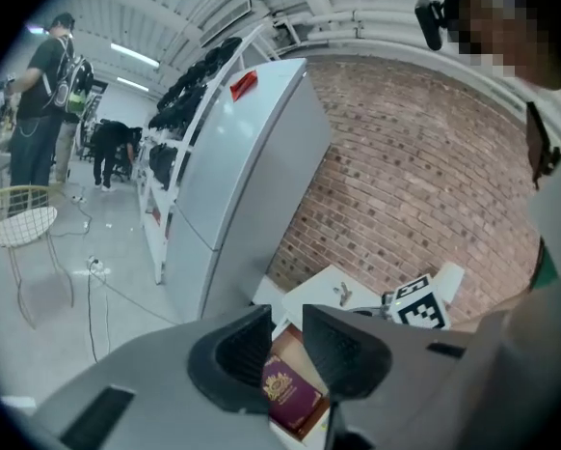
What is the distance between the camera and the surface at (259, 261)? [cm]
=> 92.9 cm
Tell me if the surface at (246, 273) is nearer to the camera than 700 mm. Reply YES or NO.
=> NO
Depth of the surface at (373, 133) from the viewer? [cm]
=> 77.8 cm
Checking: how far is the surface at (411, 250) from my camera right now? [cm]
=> 64.5 cm
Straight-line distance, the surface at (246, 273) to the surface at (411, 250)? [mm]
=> 999 mm
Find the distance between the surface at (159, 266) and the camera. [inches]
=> 35.6 in
